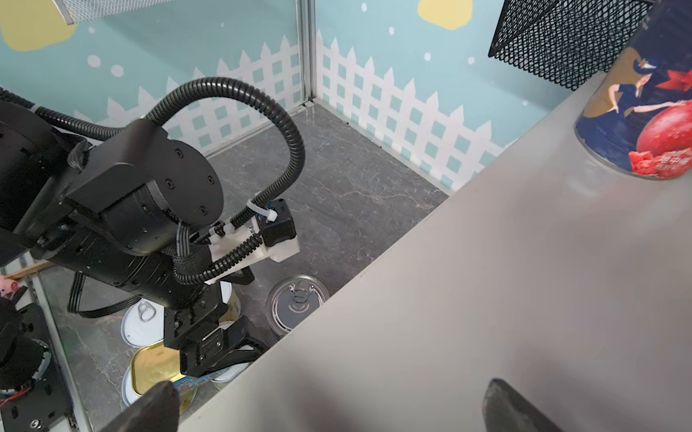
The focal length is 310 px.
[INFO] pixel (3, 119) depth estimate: 17.4 cm
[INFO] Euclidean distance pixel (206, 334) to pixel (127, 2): 43.8 cm
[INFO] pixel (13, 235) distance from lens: 17.2 cm
